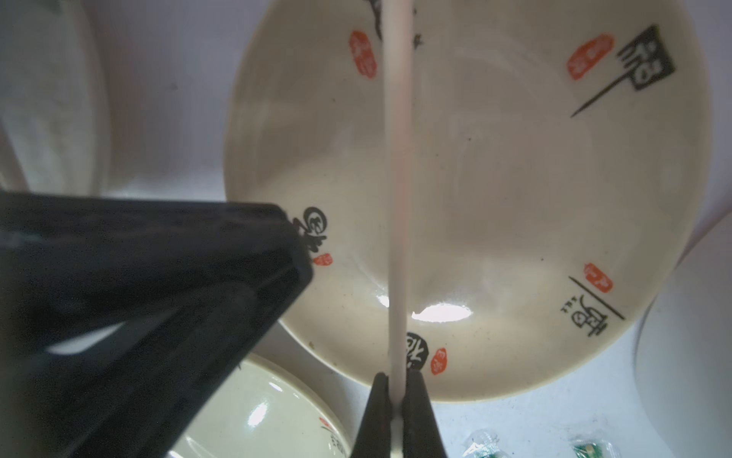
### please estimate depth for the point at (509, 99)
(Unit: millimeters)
86 mm.

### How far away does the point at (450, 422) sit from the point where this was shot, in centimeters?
14.0 cm.

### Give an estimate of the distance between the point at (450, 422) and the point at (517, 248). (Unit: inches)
3.9 in.

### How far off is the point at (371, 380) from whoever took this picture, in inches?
4.6 in.

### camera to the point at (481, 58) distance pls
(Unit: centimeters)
8.2 cm.

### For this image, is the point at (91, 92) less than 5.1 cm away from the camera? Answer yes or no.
No.

